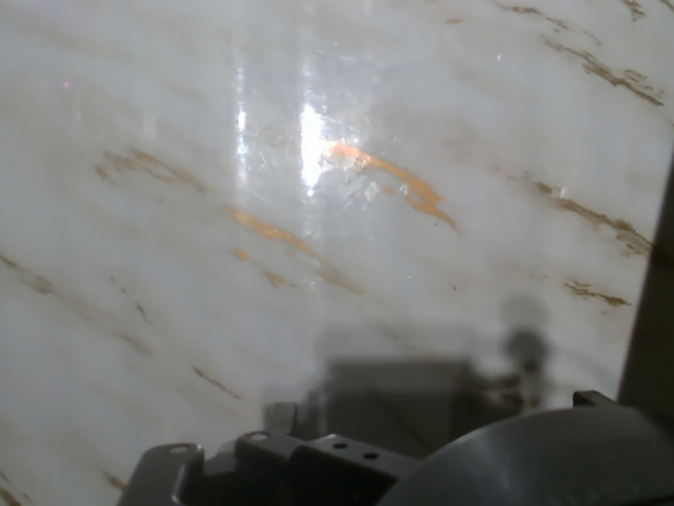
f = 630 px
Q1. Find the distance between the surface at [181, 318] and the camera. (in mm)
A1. 425

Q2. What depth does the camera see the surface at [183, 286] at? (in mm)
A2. 425

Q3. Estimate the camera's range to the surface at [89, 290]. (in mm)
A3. 424

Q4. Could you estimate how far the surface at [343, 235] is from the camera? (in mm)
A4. 427

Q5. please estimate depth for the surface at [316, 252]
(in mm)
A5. 427

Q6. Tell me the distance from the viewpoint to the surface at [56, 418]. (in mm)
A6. 425

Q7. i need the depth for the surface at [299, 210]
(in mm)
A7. 426

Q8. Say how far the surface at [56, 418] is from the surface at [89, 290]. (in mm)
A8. 89

